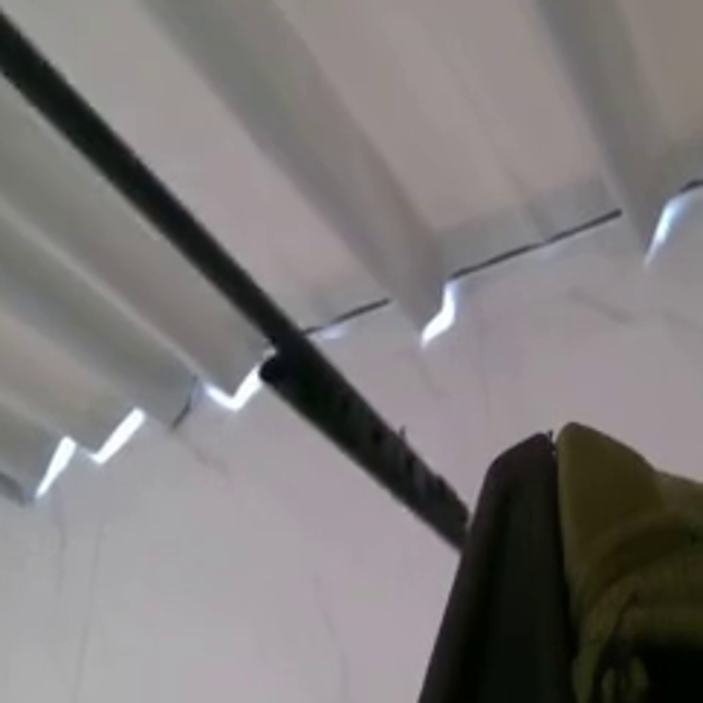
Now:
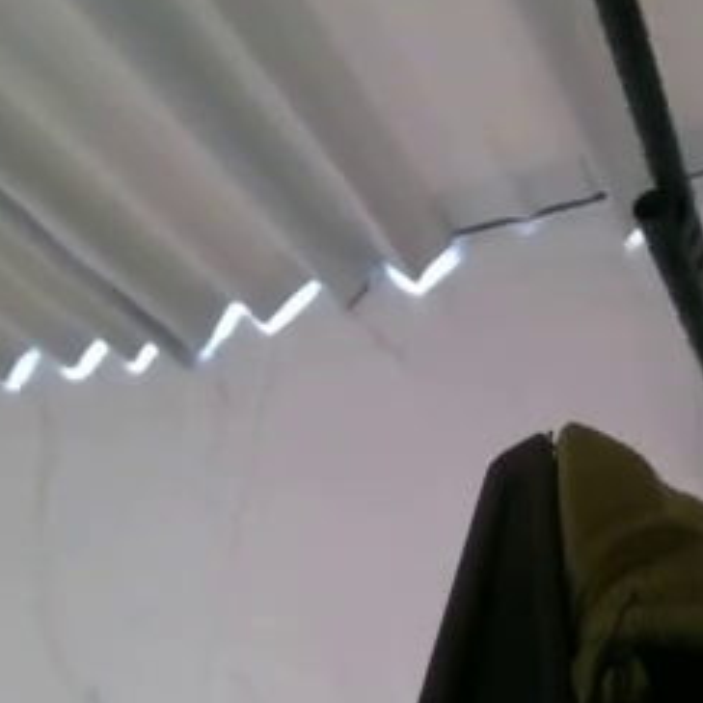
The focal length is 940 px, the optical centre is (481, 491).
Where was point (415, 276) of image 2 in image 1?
[231, 392]
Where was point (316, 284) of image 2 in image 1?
[139, 411]
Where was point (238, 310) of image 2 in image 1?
[69, 445]
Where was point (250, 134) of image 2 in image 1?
[40, 283]
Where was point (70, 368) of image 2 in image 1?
out of view
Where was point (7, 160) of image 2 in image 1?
out of view
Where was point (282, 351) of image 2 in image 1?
[114, 481]
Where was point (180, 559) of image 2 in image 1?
[29, 701]
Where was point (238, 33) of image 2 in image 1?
[2, 197]
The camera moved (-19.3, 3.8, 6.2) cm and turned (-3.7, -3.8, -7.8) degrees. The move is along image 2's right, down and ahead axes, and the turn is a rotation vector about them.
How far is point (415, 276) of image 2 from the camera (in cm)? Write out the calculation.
In image 1: (231, 392)
Lens distortion: small
Without the rotation = (231, 392) rotated by (3.7, 3.8, 7.8) degrees = (314, 303)
Disparity in x = 314 - 415 = -101 px
Pixels from centre = 314 - 481 = -167 px
Depth = (focal length * move right - pixels from centre * move ahead) / disparity = (940 * (-19.3) - (-167) * 6.2) / (-101) = (-18142 - (-1035.4)) / (-101) = -17106.6 / (-101) = 169.4 cm
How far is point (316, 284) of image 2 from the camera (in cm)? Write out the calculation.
In image 1: (139, 411)
Lens distortion: small
Without the rotation = (139, 411) rotated by (3.7, 3.8, 7.8) degrees = (223, 311)
Disparity in x = 223 - 316 = -93 px
Pixels from centre = 223 - 481 = -258 px
Depth = (focal length * move right - pixels from centre * move ahead) / disparity = (940 * (-19.3) - (-258) * 6.2) / (-93) = (-18142 - (-1599.6)) / (-93) = -16542.4 / (-93) = 177.9 cm
